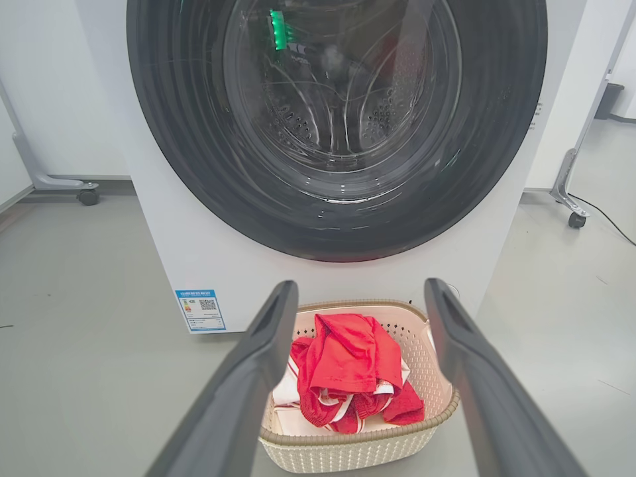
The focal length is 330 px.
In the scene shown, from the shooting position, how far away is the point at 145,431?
482 millimetres

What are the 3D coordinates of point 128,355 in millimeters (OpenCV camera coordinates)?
(-321, 200, 588)

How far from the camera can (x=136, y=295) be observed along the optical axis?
0.704 meters

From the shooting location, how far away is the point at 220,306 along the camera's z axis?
1.860ft

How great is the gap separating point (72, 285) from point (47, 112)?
44.5 centimetres

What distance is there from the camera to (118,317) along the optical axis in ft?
2.154

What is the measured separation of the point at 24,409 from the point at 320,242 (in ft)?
1.665

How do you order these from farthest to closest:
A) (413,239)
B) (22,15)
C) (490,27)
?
(22,15)
(413,239)
(490,27)

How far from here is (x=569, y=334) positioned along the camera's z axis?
1.962 ft

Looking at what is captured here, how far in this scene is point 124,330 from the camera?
63.0 cm

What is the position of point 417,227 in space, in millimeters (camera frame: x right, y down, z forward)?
(137, -14, 432)

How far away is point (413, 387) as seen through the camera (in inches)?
18.71

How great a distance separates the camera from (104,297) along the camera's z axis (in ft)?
2.298

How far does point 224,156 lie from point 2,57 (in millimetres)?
763

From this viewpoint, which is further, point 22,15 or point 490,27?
point 22,15

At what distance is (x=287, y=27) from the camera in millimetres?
371

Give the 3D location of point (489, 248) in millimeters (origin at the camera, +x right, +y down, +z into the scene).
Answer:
(282, 18, 505)

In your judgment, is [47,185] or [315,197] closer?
[315,197]

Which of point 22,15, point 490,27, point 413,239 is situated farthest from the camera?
point 22,15

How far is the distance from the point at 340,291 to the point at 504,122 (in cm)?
34.8

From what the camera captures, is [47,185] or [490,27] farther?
[47,185]

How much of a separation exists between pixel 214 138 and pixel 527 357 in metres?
0.630

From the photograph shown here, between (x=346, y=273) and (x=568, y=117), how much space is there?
93.2 cm
